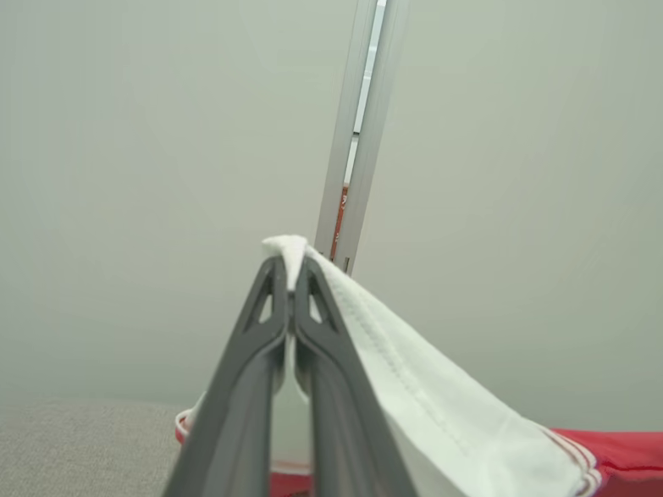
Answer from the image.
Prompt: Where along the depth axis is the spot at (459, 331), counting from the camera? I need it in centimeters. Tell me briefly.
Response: The range from the camera to the spot at (459, 331) is 81.9 cm.

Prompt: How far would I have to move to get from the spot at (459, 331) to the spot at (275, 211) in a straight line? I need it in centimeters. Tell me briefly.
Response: The Euclidean distance from the spot at (459, 331) to the spot at (275, 211) measures 41.8 cm.

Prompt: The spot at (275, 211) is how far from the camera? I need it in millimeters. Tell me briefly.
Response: The spot at (275, 211) lies at roughly 706 mm from the camera.

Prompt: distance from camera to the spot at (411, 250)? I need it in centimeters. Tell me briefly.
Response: Measured from the camera, the spot at (411, 250) is 76.6 cm away.

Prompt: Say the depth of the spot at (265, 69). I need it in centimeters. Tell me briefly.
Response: Relative to the camera, the spot at (265, 69) sits at a depth of 65.3 cm.

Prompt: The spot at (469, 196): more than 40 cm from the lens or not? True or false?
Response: true

